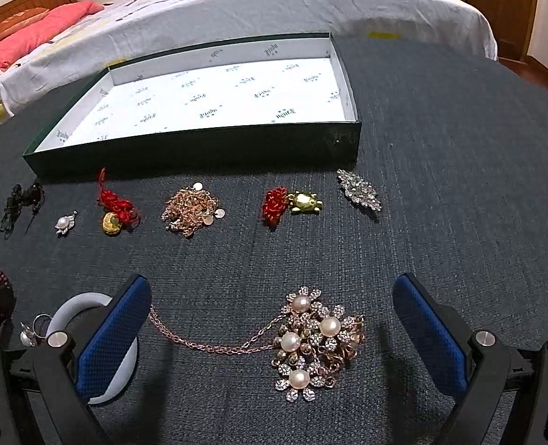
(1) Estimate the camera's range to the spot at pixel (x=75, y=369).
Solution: 58 mm
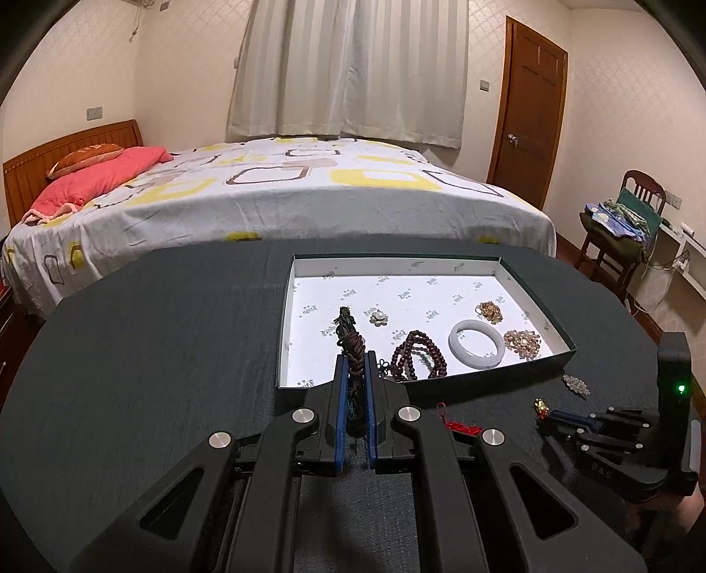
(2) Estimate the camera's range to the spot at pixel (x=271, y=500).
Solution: 43 mm
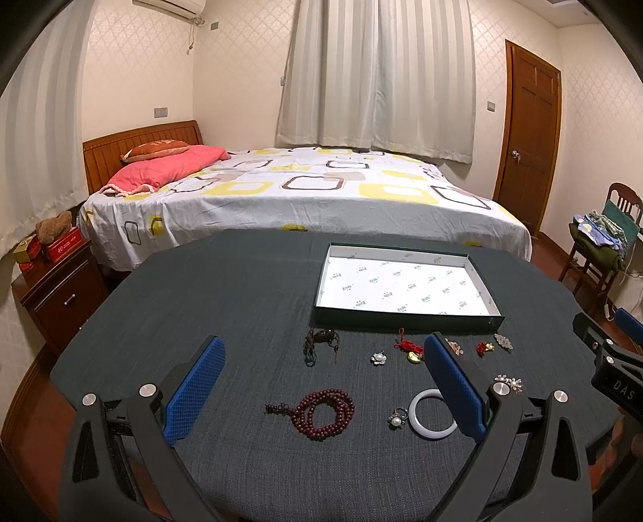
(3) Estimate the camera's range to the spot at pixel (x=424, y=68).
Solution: 1364 mm
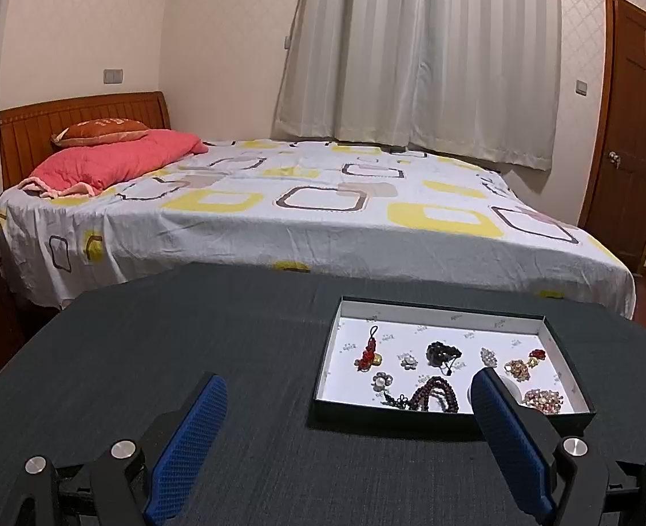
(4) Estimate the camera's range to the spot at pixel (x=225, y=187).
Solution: 1011 mm
